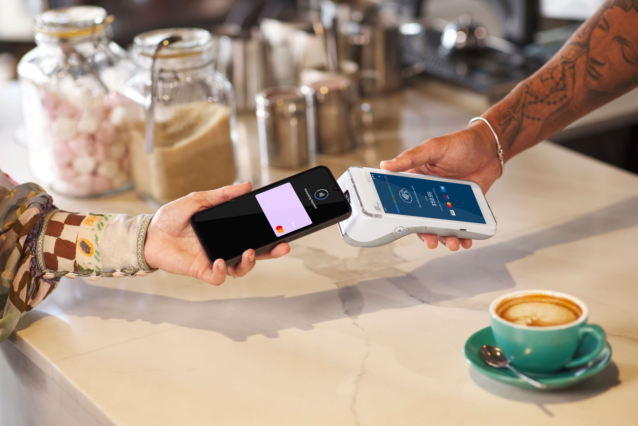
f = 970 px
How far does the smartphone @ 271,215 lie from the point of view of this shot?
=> Estimated at 99.8 cm.
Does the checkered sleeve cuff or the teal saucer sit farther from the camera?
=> It's the checkered sleeve cuff.
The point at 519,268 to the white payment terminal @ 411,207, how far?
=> 16.2 cm or so.
